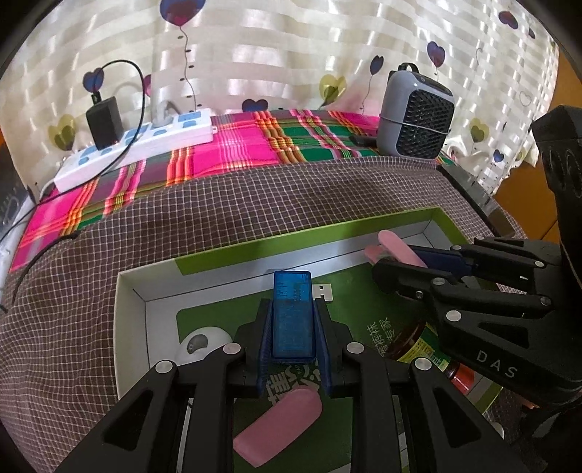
Operator: How far off is the point at column 175, row 215 from whoever took this picture? Give it in metres.
Robot: 0.164
Operator: How far off is the point at column 452, row 305 from whoever took this picture? Give it in metres.
Robot: 0.080
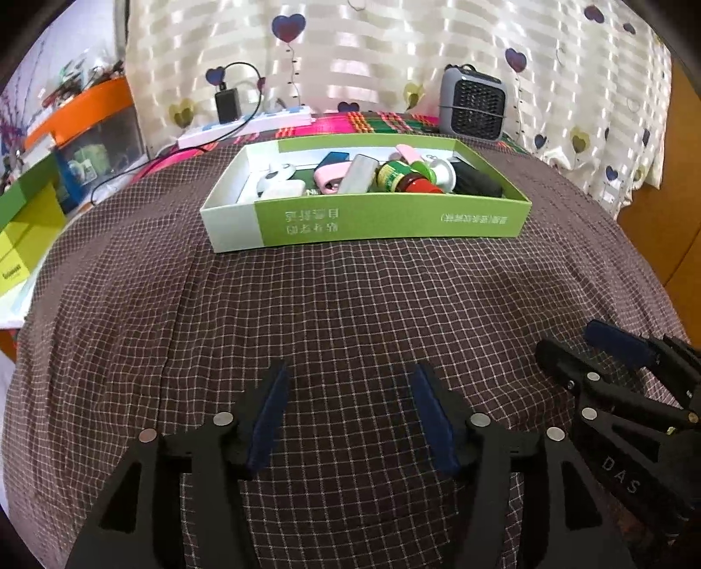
Operator: How far off is the point at column 472, row 124 from whoever took this picture? Give it in metres.
Robot: 0.332
Operator: How far off is the point at column 332, row 204 from whoever took this picture? Give it in metres.
Robot: 0.155
